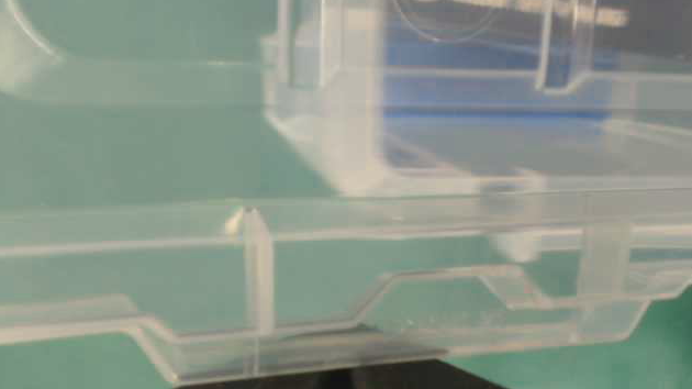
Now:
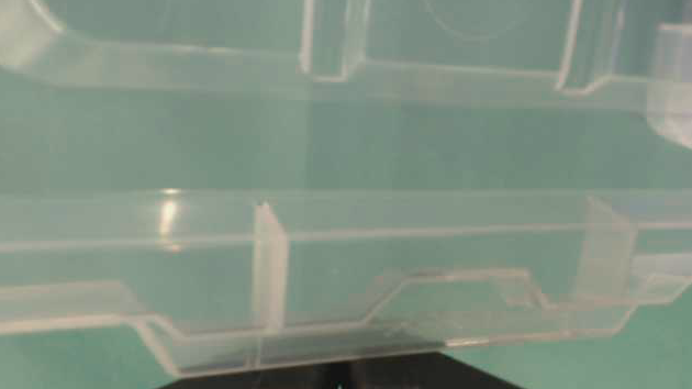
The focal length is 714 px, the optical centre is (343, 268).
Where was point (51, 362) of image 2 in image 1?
out of view
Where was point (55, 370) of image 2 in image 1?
out of view
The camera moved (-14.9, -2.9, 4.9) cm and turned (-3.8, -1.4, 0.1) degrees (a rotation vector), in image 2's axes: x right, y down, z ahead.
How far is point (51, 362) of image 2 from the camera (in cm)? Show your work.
Match in image 1: out of view, so can't triangulate
Depth: about 29.4 cm
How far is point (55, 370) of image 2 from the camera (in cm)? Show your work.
Match in image 1: out of view, so can't triangulate
Depth: about 29.6 cm
